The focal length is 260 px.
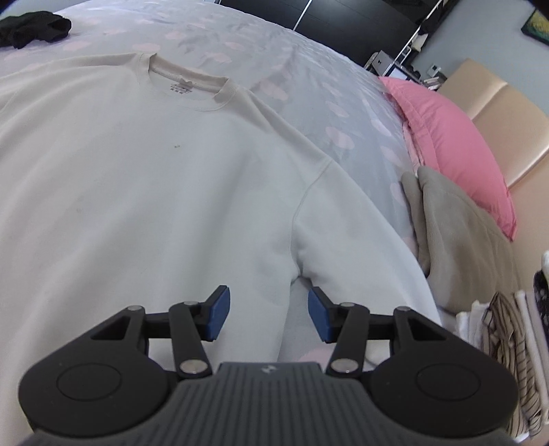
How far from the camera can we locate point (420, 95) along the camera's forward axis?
2.415 feet

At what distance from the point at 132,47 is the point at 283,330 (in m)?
0.614

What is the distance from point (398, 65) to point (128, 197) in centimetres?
168.6

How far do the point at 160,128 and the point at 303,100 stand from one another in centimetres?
34.4

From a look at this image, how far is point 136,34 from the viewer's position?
437 mm

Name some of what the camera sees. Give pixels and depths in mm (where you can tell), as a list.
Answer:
- dotted bedspread (308, 69): 685 mm
- black garment (31, 27)
- beige folded garment (456, 233): 366 mm
- pink pillow (452, 137): 587 mm
- white sweatshirt (137, 171): 250 mm

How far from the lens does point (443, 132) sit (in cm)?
60.1

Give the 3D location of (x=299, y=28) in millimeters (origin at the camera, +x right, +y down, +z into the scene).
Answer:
(246, -1694, 1635)

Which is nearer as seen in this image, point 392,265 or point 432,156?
point 392,265

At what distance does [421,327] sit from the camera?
73 mm

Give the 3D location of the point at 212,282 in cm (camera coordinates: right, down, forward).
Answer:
(-5.2, 4.6, 22.4)

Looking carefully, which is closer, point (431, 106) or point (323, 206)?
point (323, 206)

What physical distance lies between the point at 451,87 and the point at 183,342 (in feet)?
5.457

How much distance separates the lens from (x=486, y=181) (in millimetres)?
535

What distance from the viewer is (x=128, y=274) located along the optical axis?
190mm

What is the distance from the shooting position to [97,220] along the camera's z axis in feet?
0.651

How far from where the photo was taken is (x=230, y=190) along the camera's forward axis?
29.2 cm
